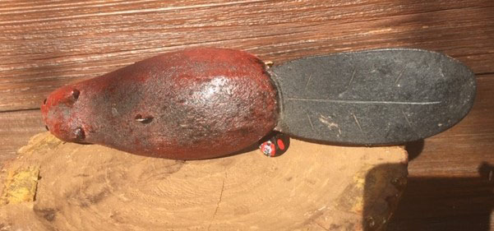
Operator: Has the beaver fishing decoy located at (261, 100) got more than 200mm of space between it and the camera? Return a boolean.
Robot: true
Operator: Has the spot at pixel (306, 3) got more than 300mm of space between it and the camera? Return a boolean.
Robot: true
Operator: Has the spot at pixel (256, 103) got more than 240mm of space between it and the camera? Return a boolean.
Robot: true
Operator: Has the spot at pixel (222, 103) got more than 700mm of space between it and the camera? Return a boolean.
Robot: false
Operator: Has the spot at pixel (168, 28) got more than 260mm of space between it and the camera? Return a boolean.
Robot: true
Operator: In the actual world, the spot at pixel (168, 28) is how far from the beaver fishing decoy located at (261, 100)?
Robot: 92mm
